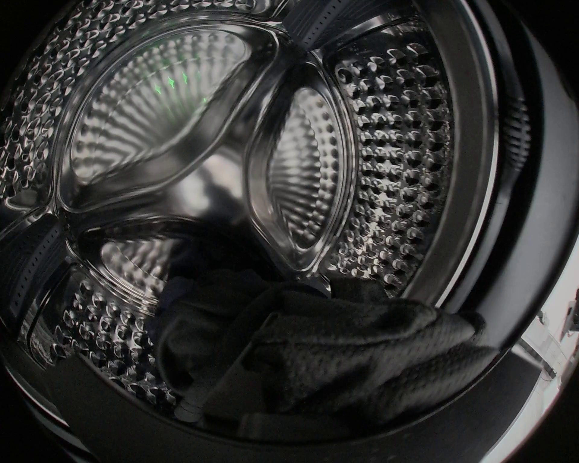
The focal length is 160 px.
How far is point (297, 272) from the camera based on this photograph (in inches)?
12.39

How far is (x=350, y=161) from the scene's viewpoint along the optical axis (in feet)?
0.89

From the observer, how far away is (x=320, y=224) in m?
0.32

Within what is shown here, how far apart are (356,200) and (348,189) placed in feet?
0.09

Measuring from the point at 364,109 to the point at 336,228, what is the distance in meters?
0.23

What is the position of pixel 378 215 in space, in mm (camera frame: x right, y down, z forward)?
(155, -26, 247)

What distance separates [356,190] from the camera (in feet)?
0.95

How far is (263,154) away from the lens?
0.18 m

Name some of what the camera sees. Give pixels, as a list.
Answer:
- drum [392, 151]

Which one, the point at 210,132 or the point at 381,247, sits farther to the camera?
the point at 381,247

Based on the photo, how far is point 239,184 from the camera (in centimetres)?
18.4

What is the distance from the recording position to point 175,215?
0.16m

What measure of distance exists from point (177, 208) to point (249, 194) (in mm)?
91

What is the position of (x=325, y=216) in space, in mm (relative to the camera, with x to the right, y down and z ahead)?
(75, -31, 318)

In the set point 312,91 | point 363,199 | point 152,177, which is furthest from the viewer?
point 363,199

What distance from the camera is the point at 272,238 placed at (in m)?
0.25

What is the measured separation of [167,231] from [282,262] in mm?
189

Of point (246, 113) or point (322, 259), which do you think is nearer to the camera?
point (246, 113)
